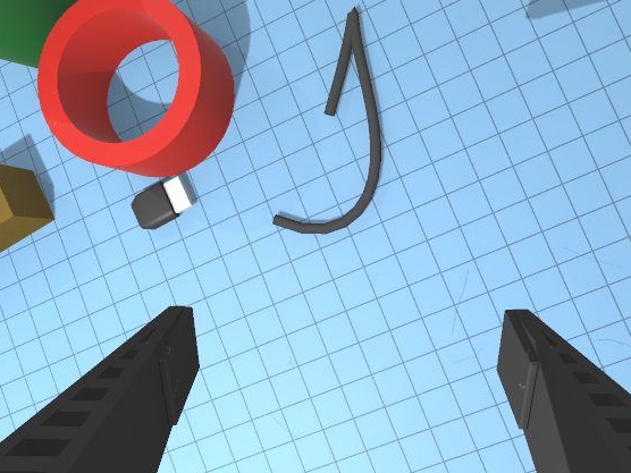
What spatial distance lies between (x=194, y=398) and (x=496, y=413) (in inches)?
7.25

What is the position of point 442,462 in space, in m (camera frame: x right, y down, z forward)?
(0.073, 0.130, 0.324)

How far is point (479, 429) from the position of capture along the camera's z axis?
319 mm

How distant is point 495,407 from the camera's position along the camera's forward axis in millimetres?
317

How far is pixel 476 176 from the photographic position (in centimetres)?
32.4

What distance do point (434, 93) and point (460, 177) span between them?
52mm

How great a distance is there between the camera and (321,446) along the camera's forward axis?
34.1 cm

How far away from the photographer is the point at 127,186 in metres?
0.38

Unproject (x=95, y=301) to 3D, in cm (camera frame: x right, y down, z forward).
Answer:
(-14.4, 4.3, 38.1)

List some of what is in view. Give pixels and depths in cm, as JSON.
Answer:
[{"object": "plug", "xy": [161, 203], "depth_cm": 36.0}]

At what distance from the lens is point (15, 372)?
39.5 centimetres

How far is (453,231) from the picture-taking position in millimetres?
326

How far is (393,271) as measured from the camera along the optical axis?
0.33 metres

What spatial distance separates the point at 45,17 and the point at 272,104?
14.0 centimetres
